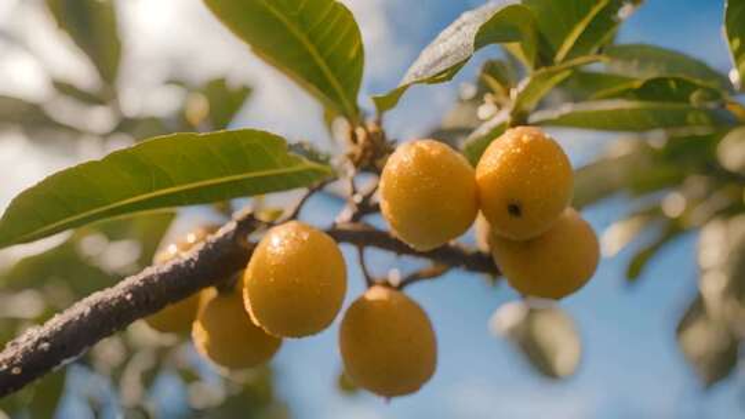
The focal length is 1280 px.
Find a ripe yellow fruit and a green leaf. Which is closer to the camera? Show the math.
Ripe yellow fruit: at (295, 281), depth ≈ 44.7 cm
Green leaf: at (632, 116), depth ≈ 51.6 cm
Depths: 44.7 < 51.6
Closer to the camera: ripe yellow fruit
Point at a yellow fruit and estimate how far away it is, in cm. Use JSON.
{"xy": [523, 182], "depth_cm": 44.7}
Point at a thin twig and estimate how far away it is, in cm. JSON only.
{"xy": [424, 274], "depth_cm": 53.6}
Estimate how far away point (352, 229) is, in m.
0.50
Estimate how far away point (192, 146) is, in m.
0.45
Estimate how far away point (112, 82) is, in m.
0.70
